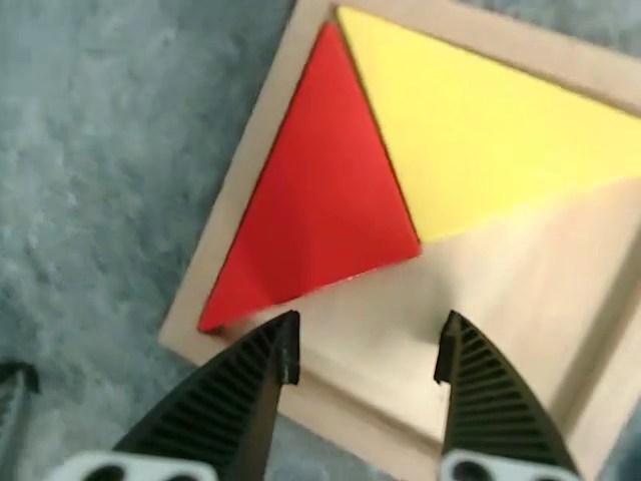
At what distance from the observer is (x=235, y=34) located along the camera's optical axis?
14.4cm

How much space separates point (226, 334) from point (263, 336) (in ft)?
0.116

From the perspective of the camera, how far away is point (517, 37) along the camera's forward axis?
0.117m

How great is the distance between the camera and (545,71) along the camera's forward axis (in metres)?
0.115

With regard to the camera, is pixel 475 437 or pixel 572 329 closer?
pixel 475 437

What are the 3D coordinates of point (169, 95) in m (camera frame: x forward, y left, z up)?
(0.149, 0.053, 0.048)

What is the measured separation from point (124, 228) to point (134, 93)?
1.78 inches

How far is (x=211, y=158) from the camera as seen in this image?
146 millimetres

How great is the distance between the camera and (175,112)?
148mm

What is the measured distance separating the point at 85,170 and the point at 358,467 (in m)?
0.131

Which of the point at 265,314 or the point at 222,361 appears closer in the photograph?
the point at 222,361

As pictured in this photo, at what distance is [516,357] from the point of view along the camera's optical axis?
123mm

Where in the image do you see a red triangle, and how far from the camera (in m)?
(321, 200), 0.127 m

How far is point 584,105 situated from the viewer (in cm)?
11.3

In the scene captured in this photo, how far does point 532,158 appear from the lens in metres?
0.115

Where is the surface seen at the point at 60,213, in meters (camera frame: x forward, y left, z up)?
(0.157, 0.094, 0.009)

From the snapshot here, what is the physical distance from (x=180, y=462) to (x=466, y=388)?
0.185 feet

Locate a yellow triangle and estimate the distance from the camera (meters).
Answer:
(471,120), 0.119 meters
